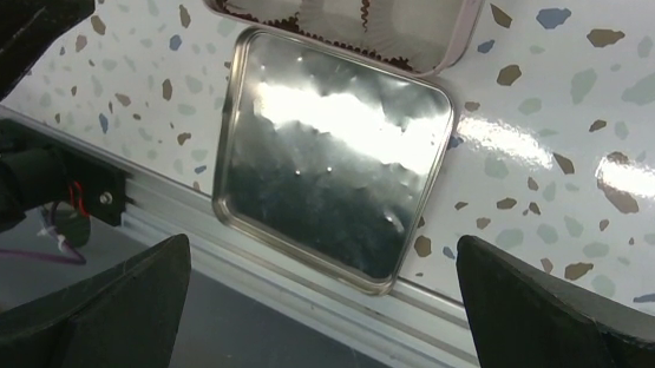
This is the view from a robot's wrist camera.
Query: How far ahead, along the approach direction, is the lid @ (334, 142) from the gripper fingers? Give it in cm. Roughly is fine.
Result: 19 cm
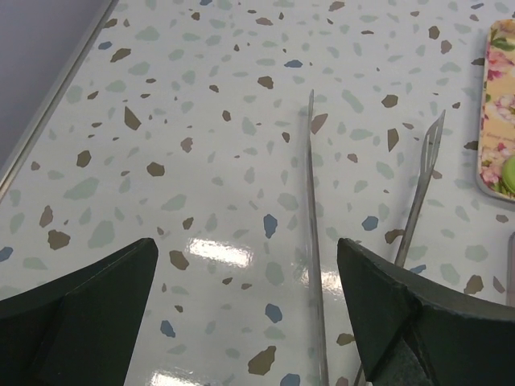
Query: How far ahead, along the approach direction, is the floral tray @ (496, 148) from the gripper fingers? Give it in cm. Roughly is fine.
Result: 15 cm
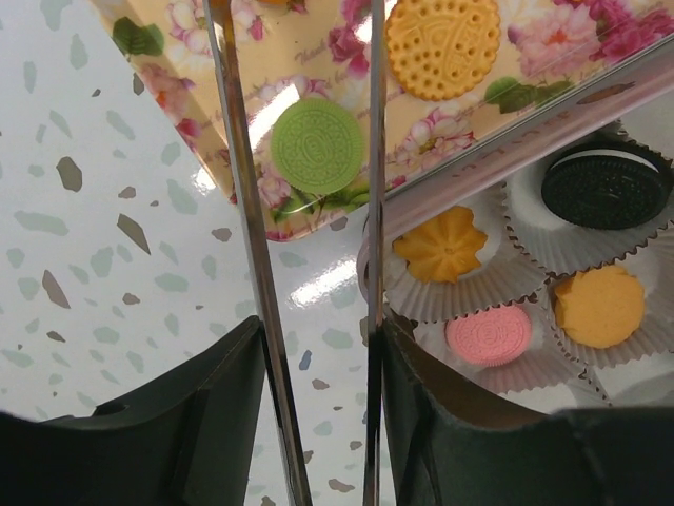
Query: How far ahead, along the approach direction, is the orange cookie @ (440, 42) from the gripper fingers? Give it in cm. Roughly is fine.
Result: 10 cm
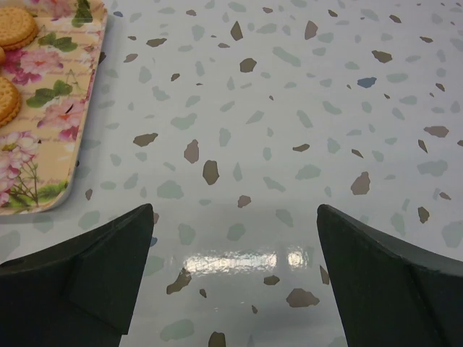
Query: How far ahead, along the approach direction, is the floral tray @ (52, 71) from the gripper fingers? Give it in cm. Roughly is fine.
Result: 15 cm
